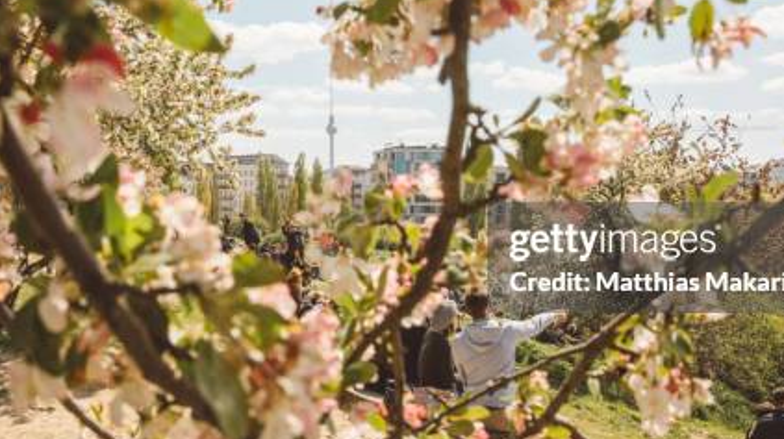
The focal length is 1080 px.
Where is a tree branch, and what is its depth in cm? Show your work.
Pixel: (89, 273)
Endpoints: (4, 113), (208, 421)
Size in pixels = √((208 - 4)² + (421 - 113)²) = 369 px
Real size ≈ 30.9 cm
Distance = focal length · real size / size in pixels = 1080 · 30.9 / 369 = 90.4 cm
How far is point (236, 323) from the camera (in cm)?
97.1
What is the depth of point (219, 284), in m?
0.966
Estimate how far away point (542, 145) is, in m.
1.141
